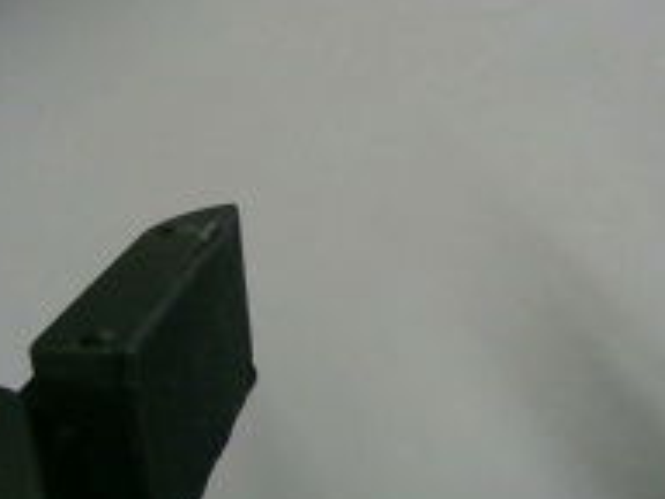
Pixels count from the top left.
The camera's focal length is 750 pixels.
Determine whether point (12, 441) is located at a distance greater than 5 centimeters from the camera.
yes

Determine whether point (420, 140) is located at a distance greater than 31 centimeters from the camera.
no

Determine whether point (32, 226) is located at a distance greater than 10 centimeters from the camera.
yes

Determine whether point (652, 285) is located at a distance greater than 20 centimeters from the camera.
no

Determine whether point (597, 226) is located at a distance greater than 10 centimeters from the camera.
yes

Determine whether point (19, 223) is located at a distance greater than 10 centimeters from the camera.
yes

